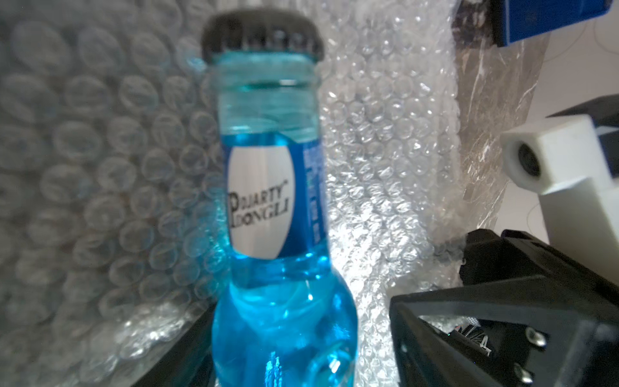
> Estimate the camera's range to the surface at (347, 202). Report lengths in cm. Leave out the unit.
13.2
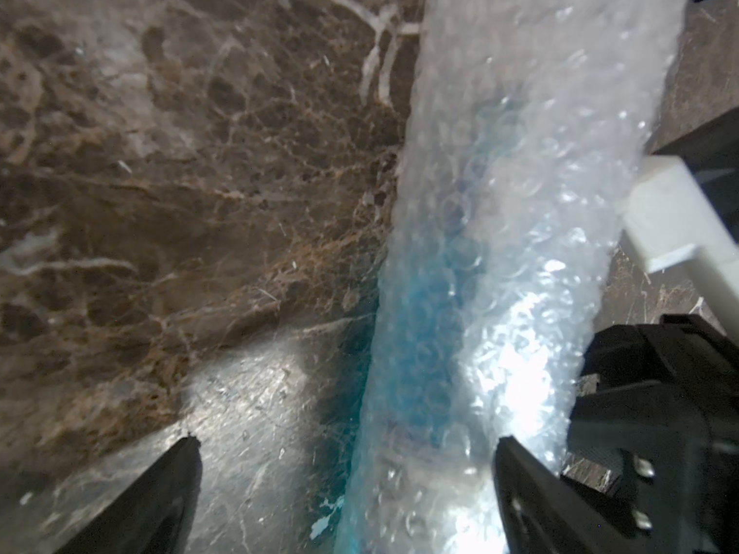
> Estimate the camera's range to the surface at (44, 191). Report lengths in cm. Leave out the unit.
7.4
